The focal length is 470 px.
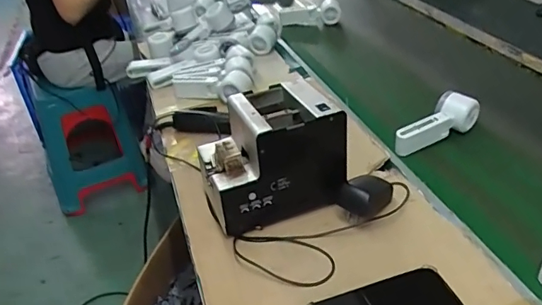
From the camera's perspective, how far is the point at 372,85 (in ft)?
4.53

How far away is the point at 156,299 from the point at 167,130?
454 mm

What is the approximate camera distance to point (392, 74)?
54.24 inches

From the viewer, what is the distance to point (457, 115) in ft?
2.67

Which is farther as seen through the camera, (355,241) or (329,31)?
(329,31)

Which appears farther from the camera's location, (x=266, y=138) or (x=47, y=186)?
(x=47, y=186)

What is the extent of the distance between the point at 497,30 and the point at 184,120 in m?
0.97

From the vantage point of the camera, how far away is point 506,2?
141.3cm

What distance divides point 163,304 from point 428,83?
926 millimetres

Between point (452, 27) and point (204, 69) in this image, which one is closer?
point (204, 69)

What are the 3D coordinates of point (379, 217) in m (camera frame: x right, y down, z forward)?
(0.149, 0.089, 0.655)

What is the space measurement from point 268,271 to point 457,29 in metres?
1.01

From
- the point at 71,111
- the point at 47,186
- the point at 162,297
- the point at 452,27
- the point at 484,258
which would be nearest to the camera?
the point at 484,258

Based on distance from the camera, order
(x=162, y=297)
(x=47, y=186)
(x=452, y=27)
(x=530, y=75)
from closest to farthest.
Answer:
(x=530, y=75) → (x=162, y=297) → (x=452, y=27) → (x=47, y=186)

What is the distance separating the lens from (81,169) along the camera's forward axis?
2230mm

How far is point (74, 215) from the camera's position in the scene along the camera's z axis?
2.23m

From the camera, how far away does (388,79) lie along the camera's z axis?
4.600 ft

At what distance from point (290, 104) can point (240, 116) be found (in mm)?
85

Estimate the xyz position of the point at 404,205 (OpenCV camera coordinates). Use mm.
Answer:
(188, 74, 668)

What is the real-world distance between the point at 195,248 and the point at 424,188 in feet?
1.13

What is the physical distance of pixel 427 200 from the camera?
0.67 metres

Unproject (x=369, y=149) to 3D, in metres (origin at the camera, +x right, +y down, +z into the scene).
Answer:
(0.160, -0.006, 0.770)

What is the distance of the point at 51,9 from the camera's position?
83.50 inches
